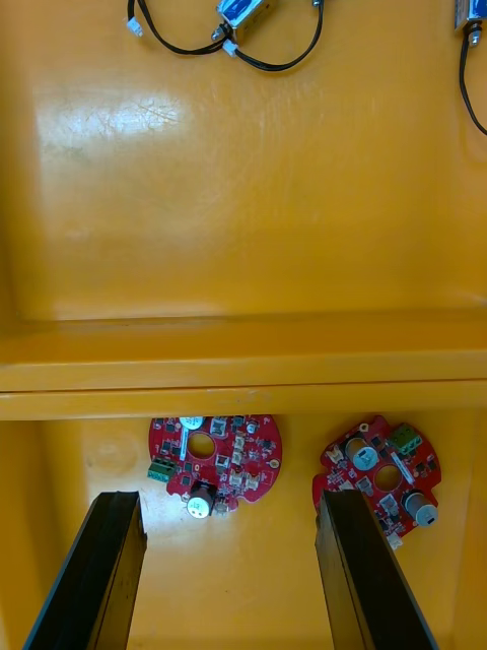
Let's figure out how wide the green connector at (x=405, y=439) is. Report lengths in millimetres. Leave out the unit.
17
